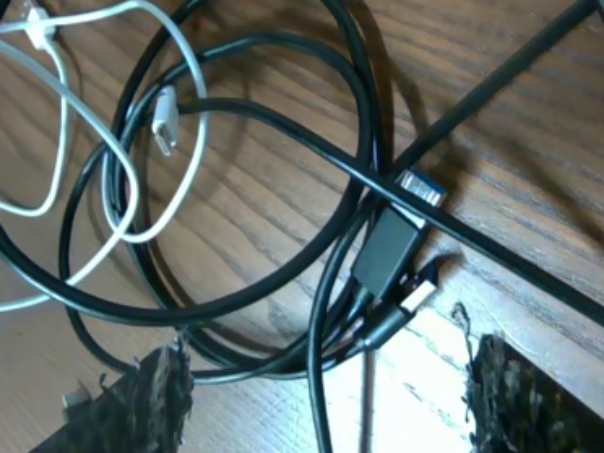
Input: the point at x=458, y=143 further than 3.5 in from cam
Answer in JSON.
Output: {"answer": true}
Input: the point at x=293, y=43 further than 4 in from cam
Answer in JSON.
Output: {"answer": true}
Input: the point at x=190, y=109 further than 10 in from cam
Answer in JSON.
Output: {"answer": false}
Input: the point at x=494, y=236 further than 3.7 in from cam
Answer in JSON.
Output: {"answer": true}
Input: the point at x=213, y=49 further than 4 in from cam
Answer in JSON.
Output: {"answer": true}
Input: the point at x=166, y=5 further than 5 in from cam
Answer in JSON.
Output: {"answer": true}
